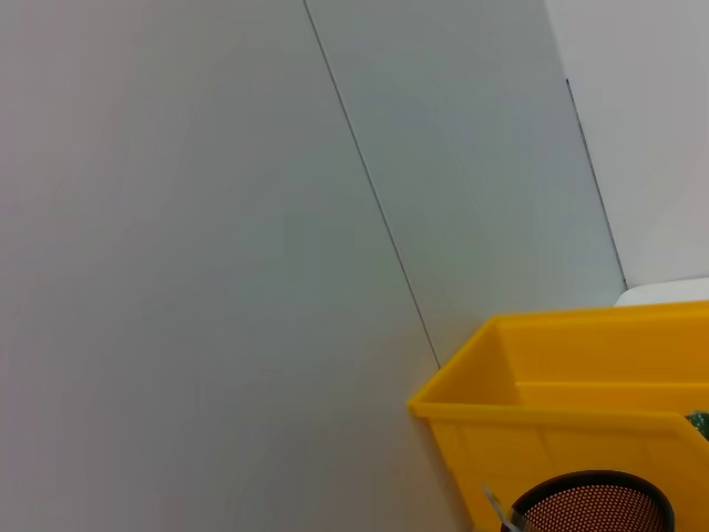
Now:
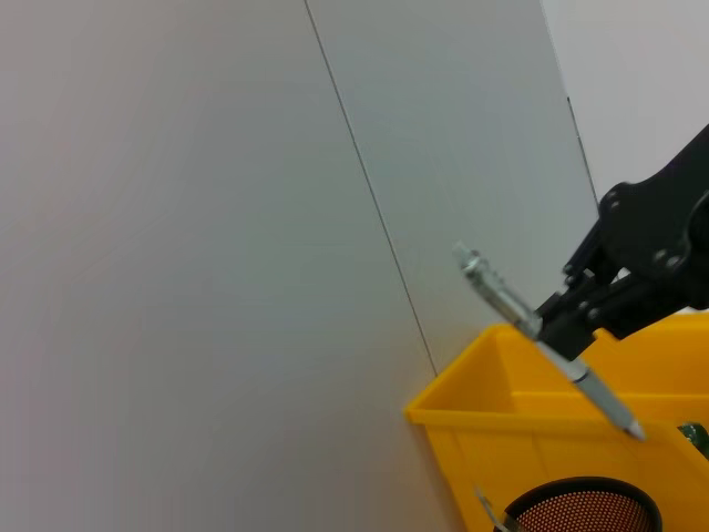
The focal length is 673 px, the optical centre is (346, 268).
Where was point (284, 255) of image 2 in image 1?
[282, 249]
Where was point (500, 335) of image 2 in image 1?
[502, 325]
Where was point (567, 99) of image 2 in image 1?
[566, 81]
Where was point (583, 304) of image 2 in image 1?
moved
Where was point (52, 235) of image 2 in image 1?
[43, 235]
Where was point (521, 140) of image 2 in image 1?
[521, 126]
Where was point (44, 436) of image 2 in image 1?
[40, 442]
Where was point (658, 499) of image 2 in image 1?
[668, 491]
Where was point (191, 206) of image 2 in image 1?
[185, 201]
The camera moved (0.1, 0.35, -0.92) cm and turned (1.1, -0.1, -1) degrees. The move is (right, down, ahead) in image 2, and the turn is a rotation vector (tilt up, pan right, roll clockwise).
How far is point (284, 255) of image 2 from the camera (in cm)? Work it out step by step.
Match in image 1: (282, 249)
Lens distortion: small
Corrected for the turn = (282, 249) rotated by (-1.1, 0.1, 1) degrees = (283, 261)
Parallax in y = 261 − 255 = 6 px, too small to triangulate
Depth by eye ≈ 41.1 cm
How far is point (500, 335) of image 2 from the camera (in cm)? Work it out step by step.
Match in image 1: (502, 325)
Lens distortion: small
Corrected for the turn = (502, 325) rotated by (-1.1, 0.1, 1) degrees = (502, 341)
Parallax in y = 341 − 335 = 6 px, too small to triangulate
Depth by eye ≈ 56.5 cm
